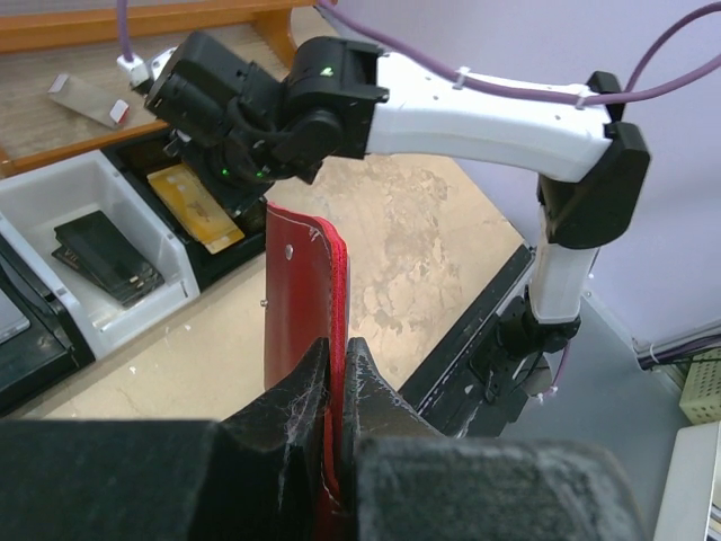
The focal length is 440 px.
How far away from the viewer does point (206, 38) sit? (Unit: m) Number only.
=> 0.306
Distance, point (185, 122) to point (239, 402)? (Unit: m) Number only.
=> 0.305
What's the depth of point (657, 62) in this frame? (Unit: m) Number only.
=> 0.649
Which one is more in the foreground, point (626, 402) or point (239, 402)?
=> point (239, 402)
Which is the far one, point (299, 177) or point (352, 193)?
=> point (352, 193)
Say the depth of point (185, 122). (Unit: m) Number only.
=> 0.322
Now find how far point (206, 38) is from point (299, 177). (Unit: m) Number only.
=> 0.119
